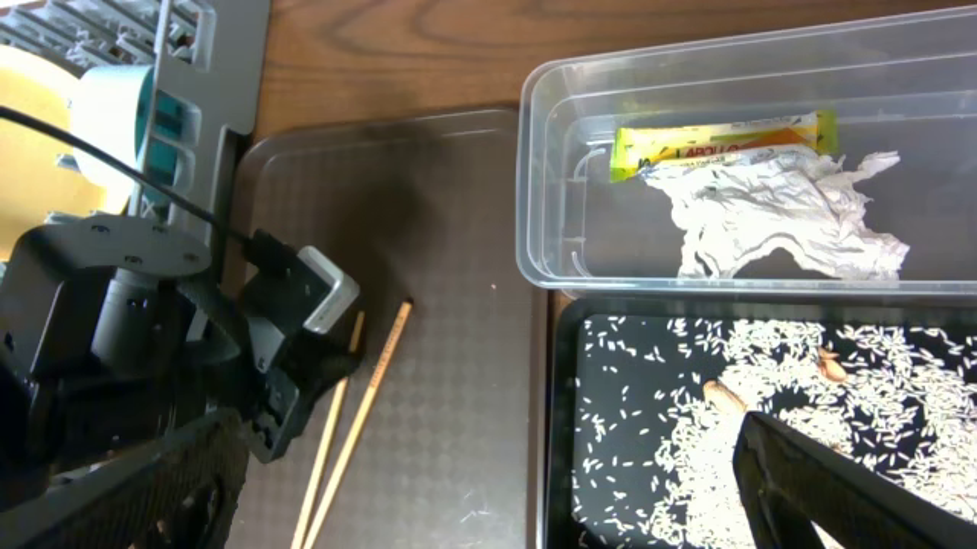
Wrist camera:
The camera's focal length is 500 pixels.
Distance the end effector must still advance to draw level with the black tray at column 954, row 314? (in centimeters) About 18.2cm.
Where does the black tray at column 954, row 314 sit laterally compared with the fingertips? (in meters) 0.275m to the right.
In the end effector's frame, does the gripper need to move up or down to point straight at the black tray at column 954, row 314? Down.
